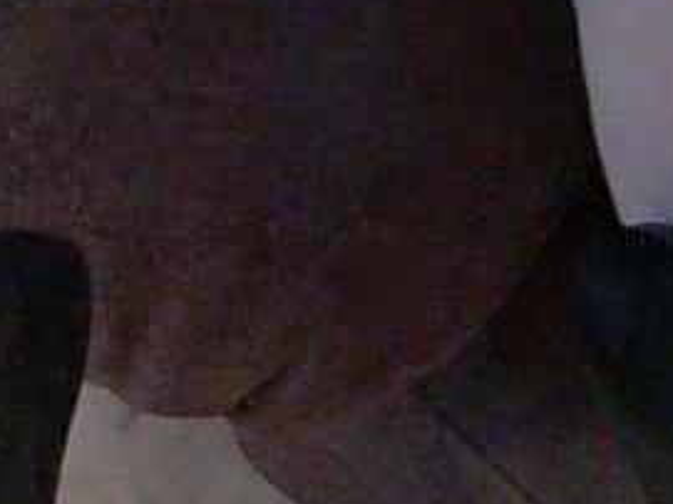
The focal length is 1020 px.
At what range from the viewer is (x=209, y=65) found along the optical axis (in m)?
0.134

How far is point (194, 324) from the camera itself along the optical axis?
0.156m

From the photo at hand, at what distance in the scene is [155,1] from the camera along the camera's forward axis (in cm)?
12.9

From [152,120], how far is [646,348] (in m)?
0.074

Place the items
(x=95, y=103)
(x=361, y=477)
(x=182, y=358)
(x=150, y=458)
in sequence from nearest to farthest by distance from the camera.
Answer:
(x=95, y=103)
(x=182, y=358)
(x=361, y=477)
(x=150, y=458)

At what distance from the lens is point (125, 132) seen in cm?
13.5

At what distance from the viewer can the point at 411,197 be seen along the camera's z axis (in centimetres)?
15.6

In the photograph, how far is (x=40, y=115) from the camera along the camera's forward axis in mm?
132

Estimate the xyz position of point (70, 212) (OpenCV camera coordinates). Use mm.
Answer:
(-38, -6, 140)

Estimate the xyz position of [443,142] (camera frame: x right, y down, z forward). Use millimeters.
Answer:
(16, -17, 153)

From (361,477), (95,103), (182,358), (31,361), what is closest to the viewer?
(31,361)

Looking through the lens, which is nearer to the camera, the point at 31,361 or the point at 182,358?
the point at 31,361

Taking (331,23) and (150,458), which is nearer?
(331,23)

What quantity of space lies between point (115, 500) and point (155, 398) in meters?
0.507

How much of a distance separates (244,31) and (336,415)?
93mm

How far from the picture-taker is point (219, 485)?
26.12 inches

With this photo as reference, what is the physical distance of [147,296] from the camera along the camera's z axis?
15.1 centimetres

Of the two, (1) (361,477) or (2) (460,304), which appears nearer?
(2) (460,304)

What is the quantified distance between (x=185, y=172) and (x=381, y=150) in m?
0.030

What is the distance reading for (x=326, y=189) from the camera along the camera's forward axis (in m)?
0.148

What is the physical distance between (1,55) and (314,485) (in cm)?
22.5

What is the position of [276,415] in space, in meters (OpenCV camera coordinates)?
(-0.012, 0.031, 0.194)
